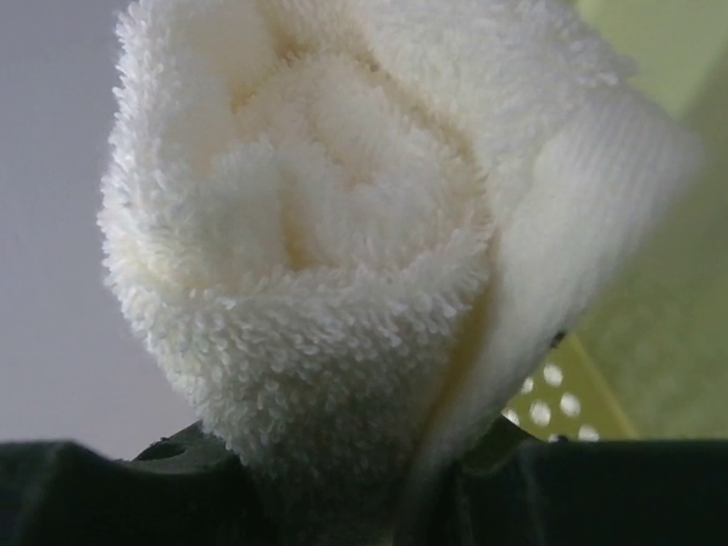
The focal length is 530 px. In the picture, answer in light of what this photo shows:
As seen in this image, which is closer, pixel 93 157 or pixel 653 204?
pixel 653 204

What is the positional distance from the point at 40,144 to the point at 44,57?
38 millimetres

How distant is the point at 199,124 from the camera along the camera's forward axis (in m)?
0.07

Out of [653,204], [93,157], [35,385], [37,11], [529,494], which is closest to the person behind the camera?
[529,494]

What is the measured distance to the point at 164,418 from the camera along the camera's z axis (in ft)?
1.44

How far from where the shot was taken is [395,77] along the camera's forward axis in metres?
0.08

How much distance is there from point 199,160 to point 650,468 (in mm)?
62

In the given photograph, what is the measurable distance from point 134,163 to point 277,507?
51 millimetres

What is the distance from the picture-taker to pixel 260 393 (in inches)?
2.65

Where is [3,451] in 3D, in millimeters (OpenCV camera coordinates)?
(-23, 11, 34)

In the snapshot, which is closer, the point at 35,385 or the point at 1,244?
the point at 1,244

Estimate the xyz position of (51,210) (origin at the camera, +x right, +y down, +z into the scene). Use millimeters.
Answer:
(-151, -30, 262)

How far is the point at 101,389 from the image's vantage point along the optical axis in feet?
1.25

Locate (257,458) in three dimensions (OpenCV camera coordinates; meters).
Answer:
(-0.014, 0.024, 0.069)

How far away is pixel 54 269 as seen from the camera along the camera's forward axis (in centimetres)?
28.9

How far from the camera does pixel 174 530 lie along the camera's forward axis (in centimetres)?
5.0

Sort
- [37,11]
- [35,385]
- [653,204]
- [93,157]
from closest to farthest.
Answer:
[653,204] → [37,11] → [93,157] → [35,385]

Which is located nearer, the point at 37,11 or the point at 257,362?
the point at 257,362

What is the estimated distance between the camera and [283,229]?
7.2 cm

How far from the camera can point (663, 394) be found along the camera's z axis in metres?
0.19

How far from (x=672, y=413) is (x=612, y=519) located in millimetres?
192

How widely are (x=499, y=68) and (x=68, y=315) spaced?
31.7cm
